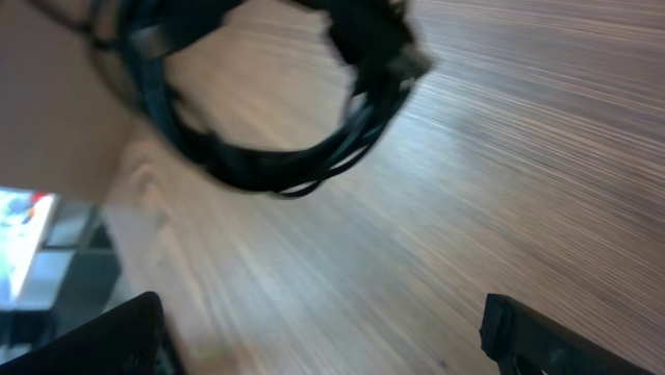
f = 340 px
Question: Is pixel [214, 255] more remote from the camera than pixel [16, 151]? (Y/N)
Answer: N.

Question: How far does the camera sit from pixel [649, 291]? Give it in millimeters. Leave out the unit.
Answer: 200

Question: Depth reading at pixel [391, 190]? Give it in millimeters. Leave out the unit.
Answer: 322

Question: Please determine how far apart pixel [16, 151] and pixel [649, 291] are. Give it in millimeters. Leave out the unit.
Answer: 976

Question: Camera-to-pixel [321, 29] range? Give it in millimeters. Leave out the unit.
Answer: 427

